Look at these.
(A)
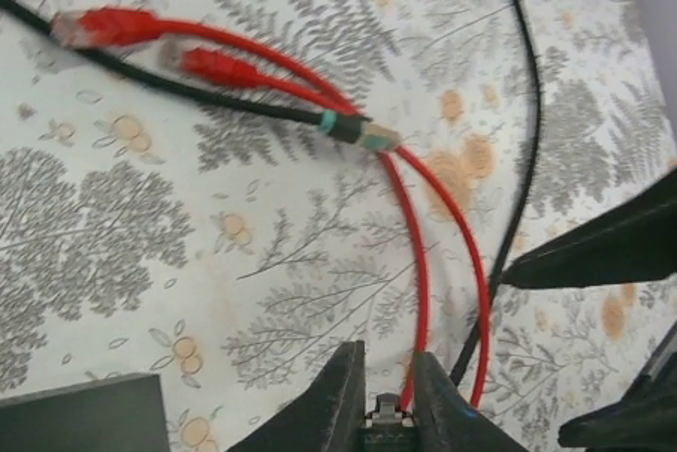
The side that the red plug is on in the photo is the left.
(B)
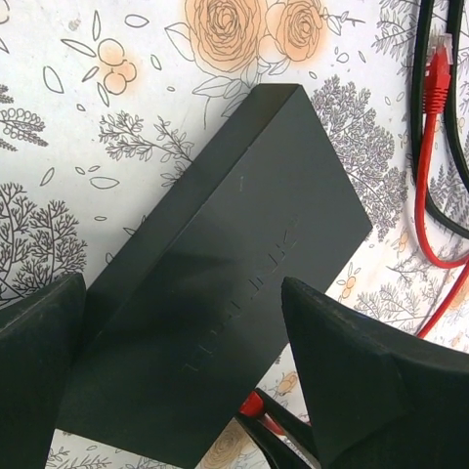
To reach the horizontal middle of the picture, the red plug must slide left.
